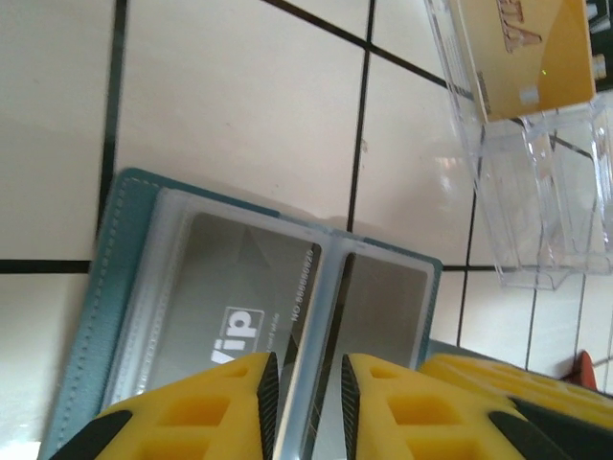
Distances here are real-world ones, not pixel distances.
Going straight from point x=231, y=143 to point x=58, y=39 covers 0.056 metres.
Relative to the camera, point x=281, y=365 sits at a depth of 0.142 metres.
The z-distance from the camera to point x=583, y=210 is 0.332 metres.
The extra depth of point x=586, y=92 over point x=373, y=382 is 0.109 metres.
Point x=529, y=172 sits 0.265 metres from the camera.
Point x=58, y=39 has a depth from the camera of 0.103 metres.
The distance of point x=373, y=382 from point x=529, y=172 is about 0.251 metres.
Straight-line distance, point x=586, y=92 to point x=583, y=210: 0.191 metres.
